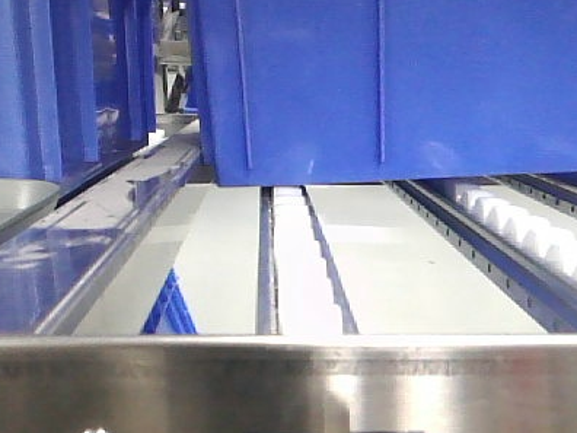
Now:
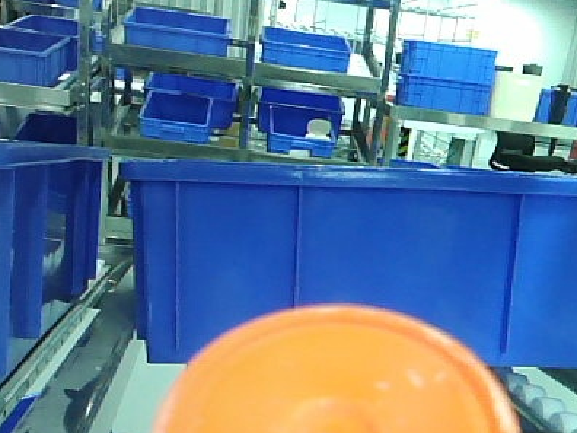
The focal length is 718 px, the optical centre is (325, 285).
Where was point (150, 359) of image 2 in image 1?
[221, 183]
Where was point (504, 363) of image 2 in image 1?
out of view
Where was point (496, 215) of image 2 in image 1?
out of view
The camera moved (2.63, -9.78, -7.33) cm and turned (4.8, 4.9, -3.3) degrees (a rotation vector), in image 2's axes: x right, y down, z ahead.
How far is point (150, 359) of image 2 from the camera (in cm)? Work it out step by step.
Same point in image 1: (221, 183)
Lens distortion: small
Corrected for the turn = (221, 183) rotated by (-4.8, -4.9, 3.3) degrees = (163, 235)
Shift in y = 235 − 359 = -124 px
Pixels from centre = 235 − 285 = -50 px
Depth = (focal length × move down − pixels from centre × move ahead) ÷ shift = (718 × (-9.78) − (-50) × (-7.33)) ÷ (-124) = (-7022.04 − 366.5) ÷ (-124) = -7388.54 ÷ (-124) = 59.6 cm
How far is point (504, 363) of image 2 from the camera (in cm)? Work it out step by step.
Same point in image 1: out of view, so can't triangulate
Depth ≈ 64.3 cm
